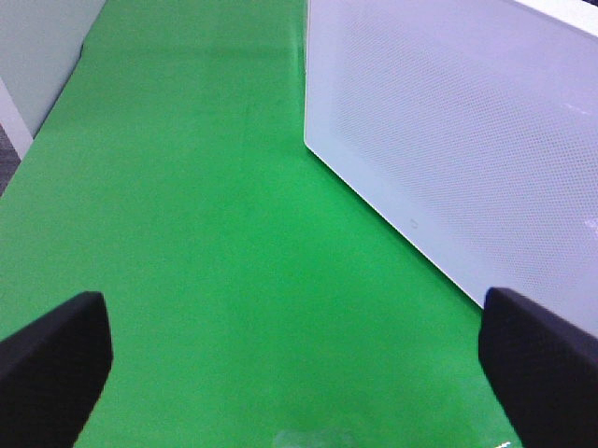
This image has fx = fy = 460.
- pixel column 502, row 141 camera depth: 11.4 inches.
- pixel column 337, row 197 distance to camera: 18.8 inches.
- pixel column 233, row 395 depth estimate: 13.6 inches.
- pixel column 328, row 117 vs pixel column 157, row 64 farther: Pixel column 157, row 64.
